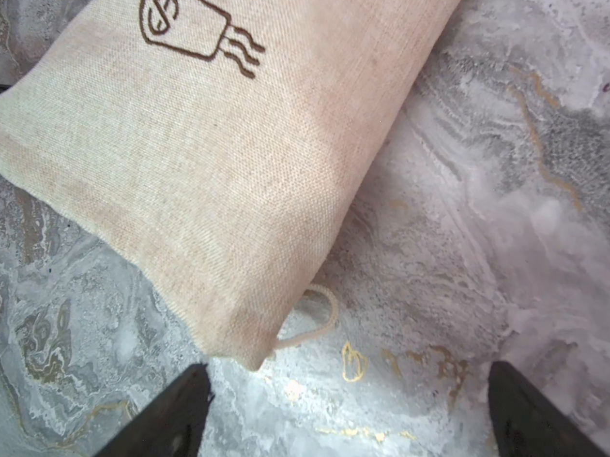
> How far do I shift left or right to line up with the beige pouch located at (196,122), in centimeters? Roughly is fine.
left: 6 cm
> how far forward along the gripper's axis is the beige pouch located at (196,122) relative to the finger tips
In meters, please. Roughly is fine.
0.07 m
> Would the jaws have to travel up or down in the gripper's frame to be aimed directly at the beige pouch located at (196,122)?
up
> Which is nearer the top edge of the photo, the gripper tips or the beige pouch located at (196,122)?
the beige pouch located at (196,122)
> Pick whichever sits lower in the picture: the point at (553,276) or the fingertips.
the fingertips
